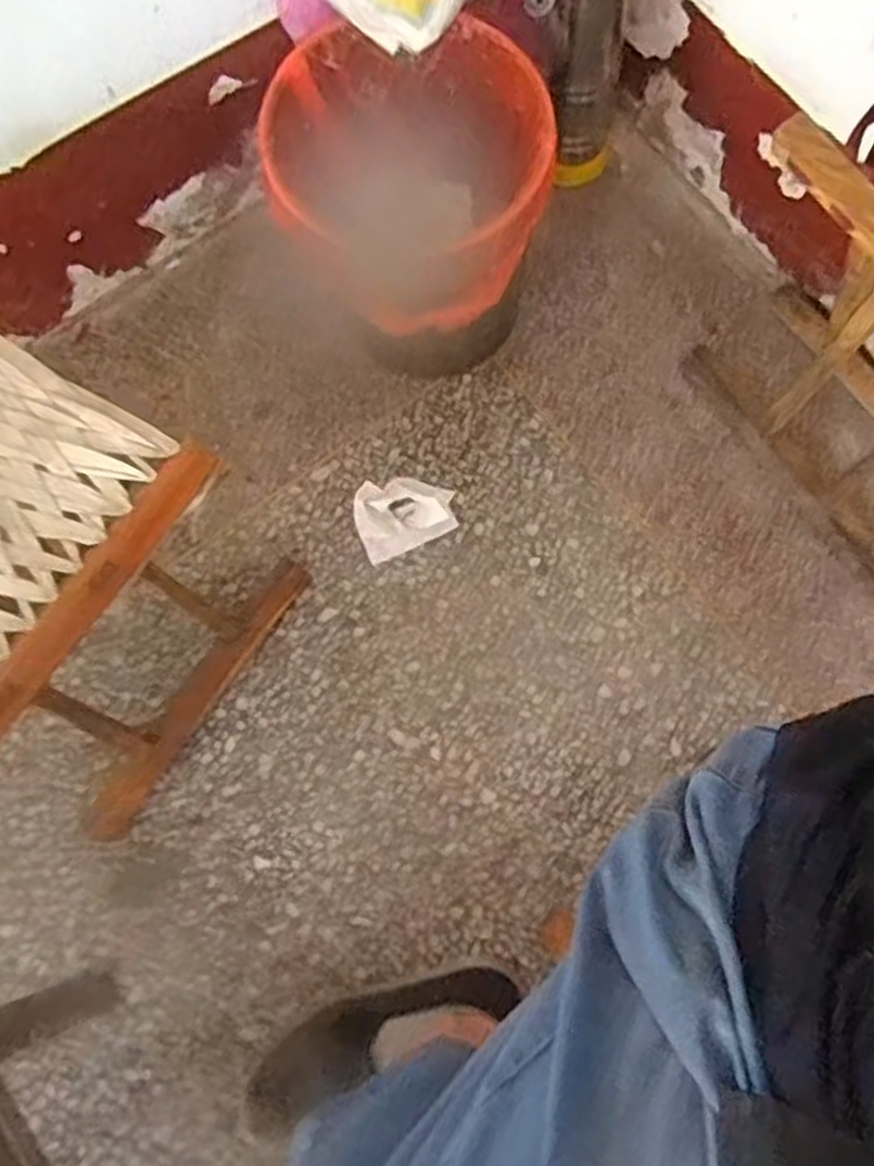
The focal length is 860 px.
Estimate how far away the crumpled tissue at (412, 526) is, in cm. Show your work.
Endpoints: (353, 521), (458, 521)
True size ≈ 10.8 cm
Size in the image = 458 − 353 = 105 px
Distance from the camera = focal length × true size / size in the image = 860 × 10.8 / 105 = 88.5 cm
